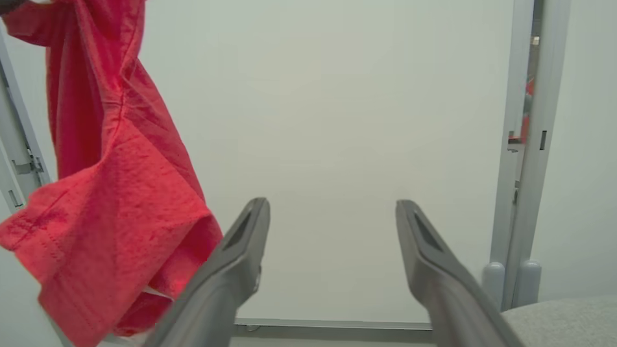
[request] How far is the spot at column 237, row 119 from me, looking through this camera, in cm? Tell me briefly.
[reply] Estimated at 58.2 cm.
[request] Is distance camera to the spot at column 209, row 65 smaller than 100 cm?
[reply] yep
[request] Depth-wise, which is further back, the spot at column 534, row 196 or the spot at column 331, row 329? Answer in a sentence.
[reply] I'd go with the spot at column 331, row 329.
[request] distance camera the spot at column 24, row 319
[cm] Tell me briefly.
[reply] About 58.0 cm from the camera.
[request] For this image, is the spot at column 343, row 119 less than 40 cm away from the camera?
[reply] nope
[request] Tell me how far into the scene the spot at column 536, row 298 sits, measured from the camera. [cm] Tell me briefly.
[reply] Looks like 54.8 cm.
